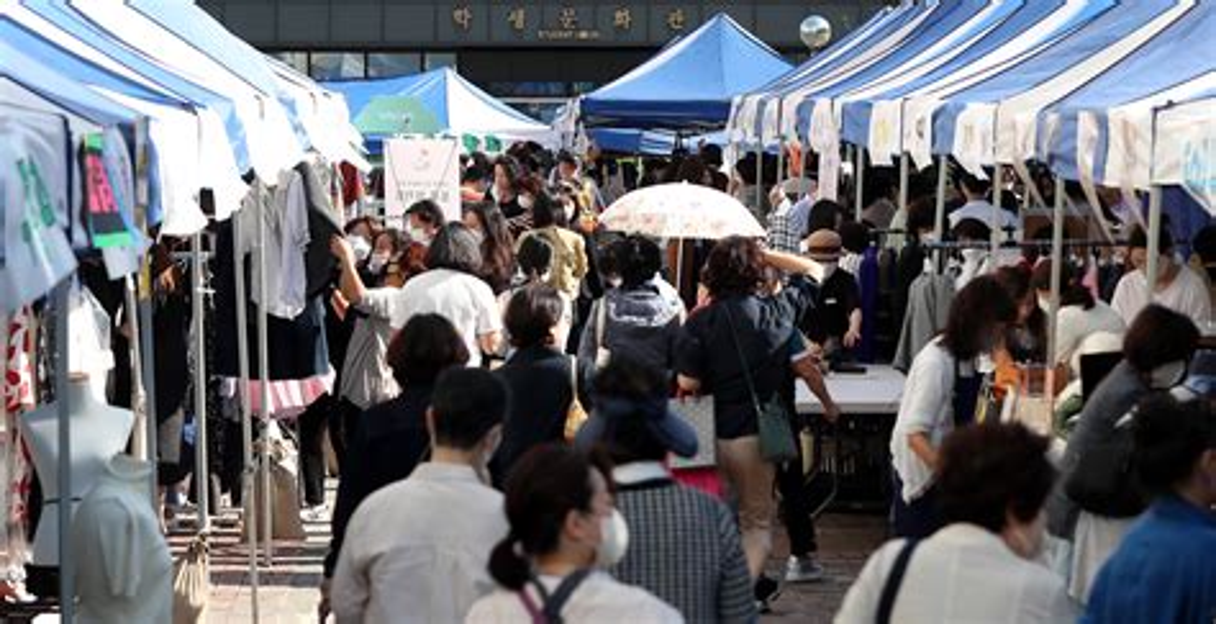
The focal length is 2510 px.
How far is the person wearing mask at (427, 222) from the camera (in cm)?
1442.2
